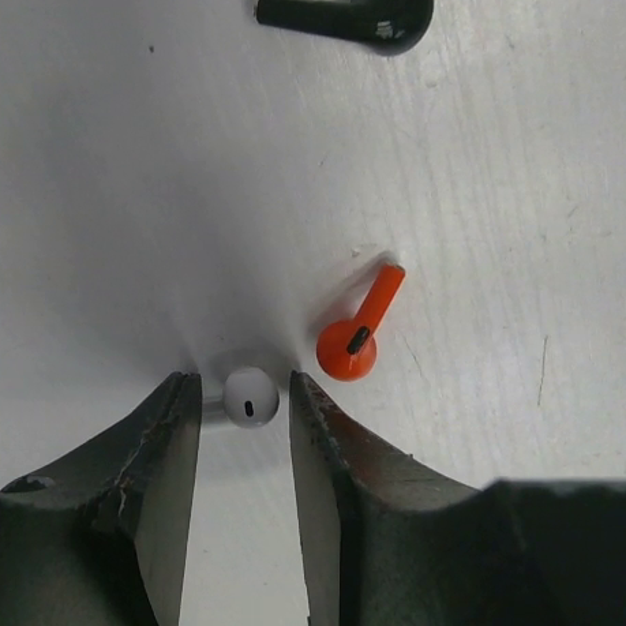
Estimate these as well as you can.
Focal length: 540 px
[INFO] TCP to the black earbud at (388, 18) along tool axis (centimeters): 2.4
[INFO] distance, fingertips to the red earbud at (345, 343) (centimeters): 3.3
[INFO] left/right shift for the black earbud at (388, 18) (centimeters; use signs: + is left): -2.7
